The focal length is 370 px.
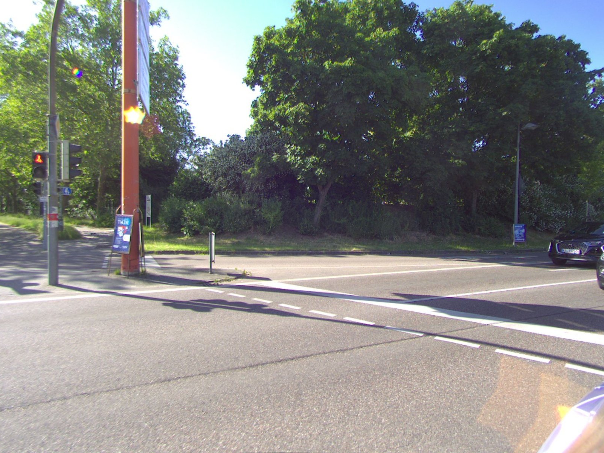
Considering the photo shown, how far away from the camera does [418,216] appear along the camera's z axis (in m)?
22.0

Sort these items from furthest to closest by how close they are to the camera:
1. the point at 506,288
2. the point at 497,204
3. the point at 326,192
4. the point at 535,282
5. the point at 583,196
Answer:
1. the point at 583,196
2. the point at 497,204
3. the point at 326,192
4. the point at 535,282
5. the point at 506,288

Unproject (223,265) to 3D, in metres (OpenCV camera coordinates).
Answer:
(-2.44, 1.16, 11.47)

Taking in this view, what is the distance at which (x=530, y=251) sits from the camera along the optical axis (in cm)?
1815

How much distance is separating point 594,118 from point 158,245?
2214 cm

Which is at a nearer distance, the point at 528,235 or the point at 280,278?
the point at 280,278

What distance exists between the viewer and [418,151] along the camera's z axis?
19.0 metres

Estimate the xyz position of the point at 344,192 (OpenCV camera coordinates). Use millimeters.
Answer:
(2500, -1948, 22173)

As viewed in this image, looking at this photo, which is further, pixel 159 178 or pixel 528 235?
pixel 159 178

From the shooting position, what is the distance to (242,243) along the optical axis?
17451 millimetres

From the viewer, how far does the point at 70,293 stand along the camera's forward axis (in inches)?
285

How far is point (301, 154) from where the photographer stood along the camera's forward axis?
1833 cm

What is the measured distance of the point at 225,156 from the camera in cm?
2230

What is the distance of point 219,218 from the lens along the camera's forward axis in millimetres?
19570

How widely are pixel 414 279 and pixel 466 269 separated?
113 inches

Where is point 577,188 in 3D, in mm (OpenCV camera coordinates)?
(21048, -2815, 29810)

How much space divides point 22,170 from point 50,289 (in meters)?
22.0

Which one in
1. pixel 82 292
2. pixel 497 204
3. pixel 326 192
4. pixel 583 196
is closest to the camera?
pixel 82 292

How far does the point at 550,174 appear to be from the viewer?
3036 cm

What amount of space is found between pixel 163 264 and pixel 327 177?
9588mm

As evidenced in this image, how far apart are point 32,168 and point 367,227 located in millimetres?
14659

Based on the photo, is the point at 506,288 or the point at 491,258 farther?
the point at 491,258

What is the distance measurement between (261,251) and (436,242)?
9.54 metres
